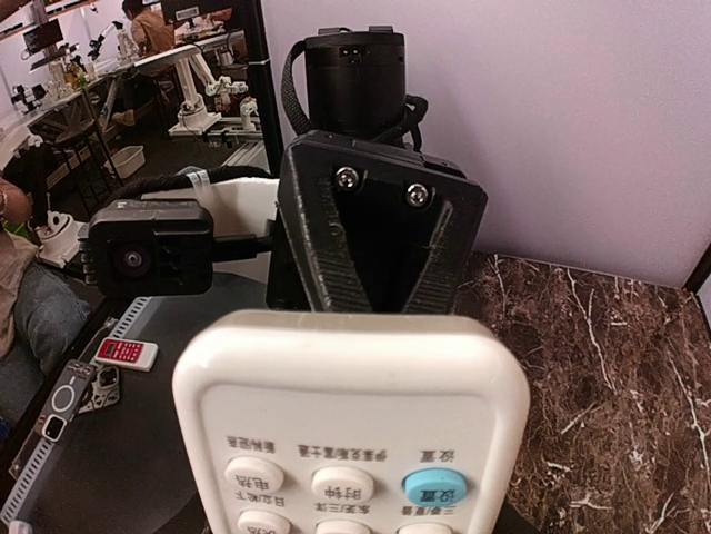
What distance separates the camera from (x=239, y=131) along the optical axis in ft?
3.890

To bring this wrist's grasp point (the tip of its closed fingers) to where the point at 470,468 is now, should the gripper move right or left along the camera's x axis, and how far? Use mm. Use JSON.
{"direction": "right", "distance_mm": 18}

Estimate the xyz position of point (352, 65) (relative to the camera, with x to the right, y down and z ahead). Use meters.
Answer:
(0.004, -0.102, 0.174)

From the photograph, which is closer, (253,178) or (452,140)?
(253,178)

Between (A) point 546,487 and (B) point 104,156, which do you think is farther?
(B) point 104,156

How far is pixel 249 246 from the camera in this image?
0.521 feet

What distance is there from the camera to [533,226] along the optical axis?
71.7 cm

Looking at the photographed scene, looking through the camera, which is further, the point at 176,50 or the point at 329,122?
the point at 176,50

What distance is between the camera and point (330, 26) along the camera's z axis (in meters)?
0.575

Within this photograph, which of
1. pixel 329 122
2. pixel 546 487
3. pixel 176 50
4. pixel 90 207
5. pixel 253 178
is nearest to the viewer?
pixel 253 178

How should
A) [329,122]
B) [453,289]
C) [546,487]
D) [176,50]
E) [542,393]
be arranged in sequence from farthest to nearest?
[176,50] → [542,393] → [546,487] → [329,122] → [453,289]

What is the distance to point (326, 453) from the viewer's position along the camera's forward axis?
49mm

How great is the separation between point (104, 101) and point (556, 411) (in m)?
3.862

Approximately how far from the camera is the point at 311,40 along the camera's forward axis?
6.94 inches

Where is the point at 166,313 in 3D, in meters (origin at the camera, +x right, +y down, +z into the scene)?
(-0.350, 0.088, 0.685)

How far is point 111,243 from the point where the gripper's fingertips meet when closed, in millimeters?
114

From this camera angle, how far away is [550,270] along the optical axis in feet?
2.303

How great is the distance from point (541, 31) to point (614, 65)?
13.9 cm

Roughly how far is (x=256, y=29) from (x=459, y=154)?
0.443 metres

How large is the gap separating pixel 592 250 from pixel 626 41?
1.439 feet

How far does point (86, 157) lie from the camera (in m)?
2.696

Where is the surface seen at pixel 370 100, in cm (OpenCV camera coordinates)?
(1.3, -8.6, 18.4)

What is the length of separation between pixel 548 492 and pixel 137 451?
0.609 meters

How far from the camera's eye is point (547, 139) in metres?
0.594

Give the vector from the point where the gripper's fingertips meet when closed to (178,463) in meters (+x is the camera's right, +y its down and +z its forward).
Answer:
(-0.247, 0.236, 0.382)

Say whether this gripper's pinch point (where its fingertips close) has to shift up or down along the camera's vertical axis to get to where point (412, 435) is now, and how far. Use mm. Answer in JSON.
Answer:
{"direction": "up", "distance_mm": 29}

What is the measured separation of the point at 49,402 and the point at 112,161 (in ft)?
8.754
